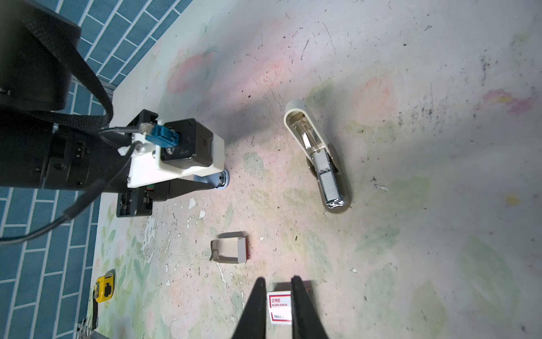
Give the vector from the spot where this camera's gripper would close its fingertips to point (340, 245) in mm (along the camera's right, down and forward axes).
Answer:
(66, 14, 99)

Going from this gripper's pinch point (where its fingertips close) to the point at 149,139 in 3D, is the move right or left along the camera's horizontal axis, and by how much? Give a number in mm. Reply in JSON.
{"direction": "left", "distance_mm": 106}

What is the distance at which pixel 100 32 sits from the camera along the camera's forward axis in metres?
0.542

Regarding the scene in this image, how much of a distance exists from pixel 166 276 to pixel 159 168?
26.6 centimetres

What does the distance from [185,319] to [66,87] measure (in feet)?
1.050

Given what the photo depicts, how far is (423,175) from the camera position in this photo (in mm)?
164

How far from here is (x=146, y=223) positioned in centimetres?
41.9

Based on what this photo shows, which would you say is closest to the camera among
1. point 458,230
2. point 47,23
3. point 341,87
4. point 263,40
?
point 47,23

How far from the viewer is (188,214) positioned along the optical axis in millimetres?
339

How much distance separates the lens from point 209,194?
0.317 metres

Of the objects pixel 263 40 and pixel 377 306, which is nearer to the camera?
pixel 377 306

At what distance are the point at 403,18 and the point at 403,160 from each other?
5.41 inches

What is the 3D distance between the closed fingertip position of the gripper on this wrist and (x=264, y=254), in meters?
0.152

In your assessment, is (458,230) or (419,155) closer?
(458,230)

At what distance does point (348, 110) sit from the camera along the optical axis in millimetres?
209

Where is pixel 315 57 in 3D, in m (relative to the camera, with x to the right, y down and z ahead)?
(0.050, -0.142, 0.242)

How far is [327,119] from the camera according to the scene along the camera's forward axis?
0.220m

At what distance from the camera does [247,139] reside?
28.6cm

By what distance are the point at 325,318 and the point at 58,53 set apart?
0.283 m

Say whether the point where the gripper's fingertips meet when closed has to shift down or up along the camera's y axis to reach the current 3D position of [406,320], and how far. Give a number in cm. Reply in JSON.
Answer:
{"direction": "down", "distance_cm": 5.9}

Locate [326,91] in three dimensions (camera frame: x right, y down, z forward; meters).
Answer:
(0.060, -0.095, 0.227)

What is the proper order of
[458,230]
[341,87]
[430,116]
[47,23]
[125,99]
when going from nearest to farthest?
[47,23] → [458,230] → [430,116] → [341,87] → [125,99]

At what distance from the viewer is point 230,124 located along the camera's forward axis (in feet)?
1.025

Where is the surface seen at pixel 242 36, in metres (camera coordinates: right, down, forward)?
(-0.057, -0.228, 0.329)

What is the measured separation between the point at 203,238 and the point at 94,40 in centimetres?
67.7

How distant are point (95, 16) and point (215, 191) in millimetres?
593

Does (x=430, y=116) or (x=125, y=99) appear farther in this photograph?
(x=125, y=99)
